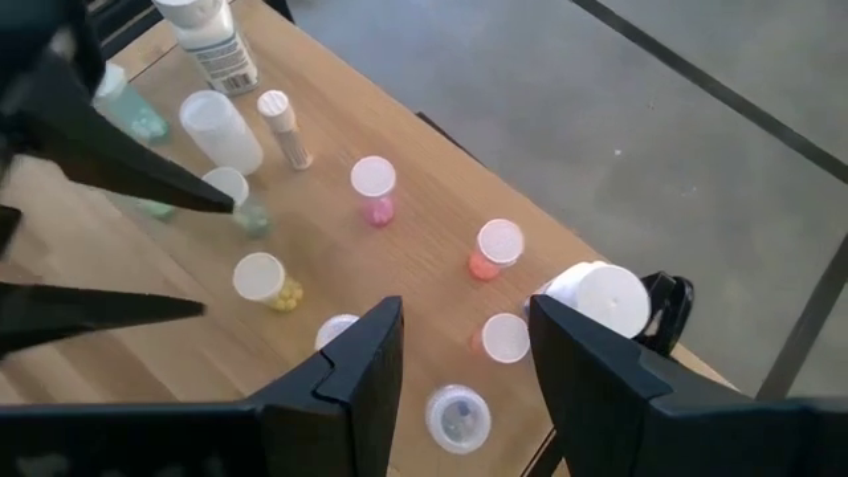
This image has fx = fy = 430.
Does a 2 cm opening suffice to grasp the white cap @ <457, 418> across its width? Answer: no
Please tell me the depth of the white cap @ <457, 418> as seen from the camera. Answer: Close to 21.9 cm.
